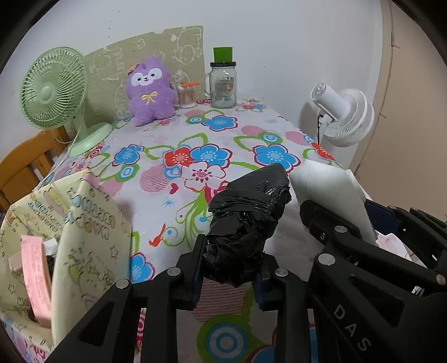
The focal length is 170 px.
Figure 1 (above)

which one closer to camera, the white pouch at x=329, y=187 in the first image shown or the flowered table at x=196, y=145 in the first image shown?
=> It's the white pouch.
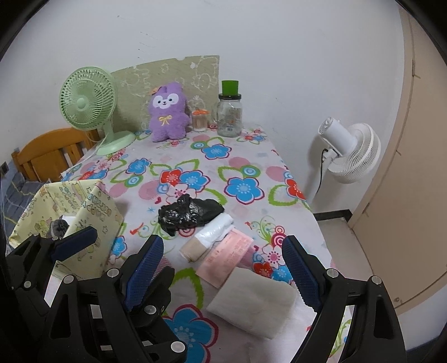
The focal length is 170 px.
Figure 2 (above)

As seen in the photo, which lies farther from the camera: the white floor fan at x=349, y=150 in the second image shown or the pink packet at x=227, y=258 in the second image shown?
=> The white floor fan, by depth.
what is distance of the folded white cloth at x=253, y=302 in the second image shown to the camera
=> I'd estimate 6.5 inches.
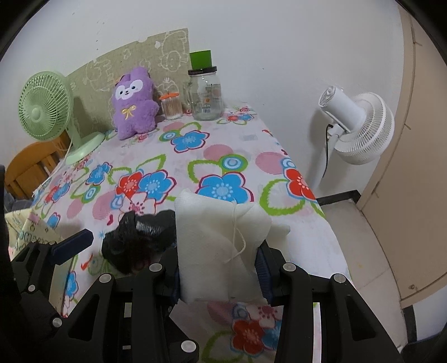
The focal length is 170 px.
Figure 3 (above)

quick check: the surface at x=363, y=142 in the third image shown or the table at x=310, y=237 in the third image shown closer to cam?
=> The table at x=310, y=237 in the third image shown, I think.
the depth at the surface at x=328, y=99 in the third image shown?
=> Looks like 15.9 inches.
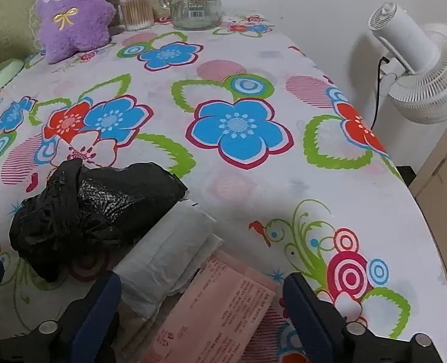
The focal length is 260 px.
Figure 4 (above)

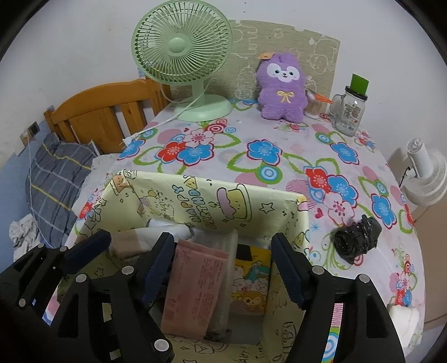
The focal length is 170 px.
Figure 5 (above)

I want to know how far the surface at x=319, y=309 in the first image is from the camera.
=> Estimated at 1.7 inches.
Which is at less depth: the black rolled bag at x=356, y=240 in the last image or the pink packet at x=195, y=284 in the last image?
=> That would be the pink packet.
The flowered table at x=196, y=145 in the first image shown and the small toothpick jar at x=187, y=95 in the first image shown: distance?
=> Estimated: 9.9 inches.
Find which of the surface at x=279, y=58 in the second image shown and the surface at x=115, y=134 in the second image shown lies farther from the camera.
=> The surface at x=115, y=134 in the second image shown is further away.
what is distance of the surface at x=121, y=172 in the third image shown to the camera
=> Roughly 11.8 inches.
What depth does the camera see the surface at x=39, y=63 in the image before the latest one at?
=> Somewhere near 14.0 inches.
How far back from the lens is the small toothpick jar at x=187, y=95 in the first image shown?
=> Close to 17.5 inches.
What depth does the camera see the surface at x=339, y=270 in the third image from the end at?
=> Maybe 5.5 inches.
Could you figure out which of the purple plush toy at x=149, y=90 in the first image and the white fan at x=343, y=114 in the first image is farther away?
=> The farther one is the white fan.
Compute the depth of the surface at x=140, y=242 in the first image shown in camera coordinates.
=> That's 7.0 inches.
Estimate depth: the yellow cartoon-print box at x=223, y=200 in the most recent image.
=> Close to 6.3 inches.
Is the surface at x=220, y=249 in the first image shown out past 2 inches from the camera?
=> Yes.
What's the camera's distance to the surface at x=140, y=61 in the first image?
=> Somewhere near 14.5 inches.
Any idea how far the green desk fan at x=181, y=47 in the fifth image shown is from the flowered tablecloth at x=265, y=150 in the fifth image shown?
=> I'd say 10.8 inches.
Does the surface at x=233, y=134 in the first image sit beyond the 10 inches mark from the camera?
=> Yes.
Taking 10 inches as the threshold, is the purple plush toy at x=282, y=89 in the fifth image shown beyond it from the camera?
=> Yes.
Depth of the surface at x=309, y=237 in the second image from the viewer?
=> Estimated at 10.1 inches.
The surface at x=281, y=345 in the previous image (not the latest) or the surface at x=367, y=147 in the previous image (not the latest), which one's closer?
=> The surface at x=281, y=345 in the previous image (not the latest) is closest.
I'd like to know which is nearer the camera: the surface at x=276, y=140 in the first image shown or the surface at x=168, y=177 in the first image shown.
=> The surface at x=168, y=177 in the first image shown is the nearer one.
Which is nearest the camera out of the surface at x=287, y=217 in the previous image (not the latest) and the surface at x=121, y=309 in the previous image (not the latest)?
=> Going with the surface at x=121, y=309 in the previous image (not the latest).
